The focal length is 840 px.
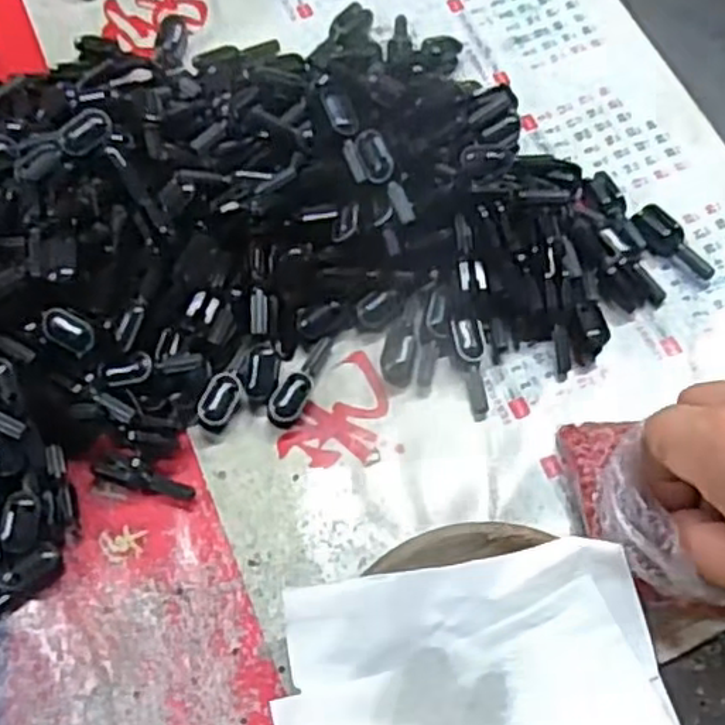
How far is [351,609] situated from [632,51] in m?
0.311

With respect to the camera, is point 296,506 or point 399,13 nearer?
point 296,506

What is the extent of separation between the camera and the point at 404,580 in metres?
0.295

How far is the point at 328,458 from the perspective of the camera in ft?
1.117

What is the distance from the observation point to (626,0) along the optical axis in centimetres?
45.6

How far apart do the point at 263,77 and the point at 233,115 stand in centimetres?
2.9

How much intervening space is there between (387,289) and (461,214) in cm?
4.4

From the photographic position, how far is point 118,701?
0.295m

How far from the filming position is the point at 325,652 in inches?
10.96

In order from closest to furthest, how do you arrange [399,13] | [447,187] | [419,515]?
[419,515] < [447,187] < [399,13]

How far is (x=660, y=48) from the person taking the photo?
17.32 inches

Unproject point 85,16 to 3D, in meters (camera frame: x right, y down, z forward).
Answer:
(-0.139, -0.170, 0.466)

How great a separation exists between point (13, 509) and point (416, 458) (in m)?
0.156

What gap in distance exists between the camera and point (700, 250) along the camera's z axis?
1.245ft

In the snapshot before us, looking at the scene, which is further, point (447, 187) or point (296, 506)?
point (447, 187)

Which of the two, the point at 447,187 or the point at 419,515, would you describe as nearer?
the point at 419,515

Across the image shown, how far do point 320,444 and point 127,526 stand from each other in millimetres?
83

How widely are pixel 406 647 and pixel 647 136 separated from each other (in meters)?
0.267

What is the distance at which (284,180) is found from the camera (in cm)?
37.3

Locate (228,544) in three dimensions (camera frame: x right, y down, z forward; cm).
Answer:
(-5.2, 7.3, 32.4)

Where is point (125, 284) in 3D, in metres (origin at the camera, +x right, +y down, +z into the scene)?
(-0.094, -0.028, 0.349)

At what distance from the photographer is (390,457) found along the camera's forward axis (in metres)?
0.339

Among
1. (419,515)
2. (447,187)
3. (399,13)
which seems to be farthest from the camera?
(399,13)
